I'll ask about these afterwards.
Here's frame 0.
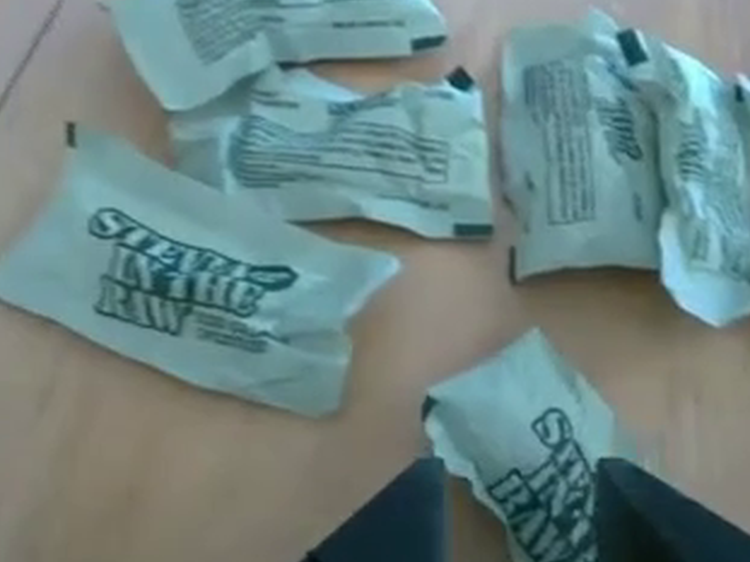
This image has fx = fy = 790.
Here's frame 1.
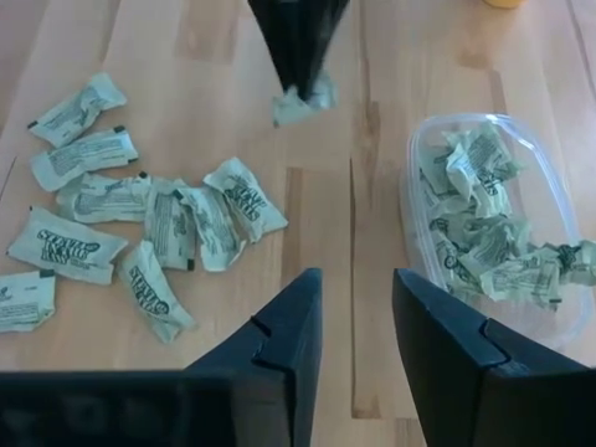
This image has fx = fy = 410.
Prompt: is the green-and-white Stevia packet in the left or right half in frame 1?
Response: left

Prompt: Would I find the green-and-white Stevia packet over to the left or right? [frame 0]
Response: left

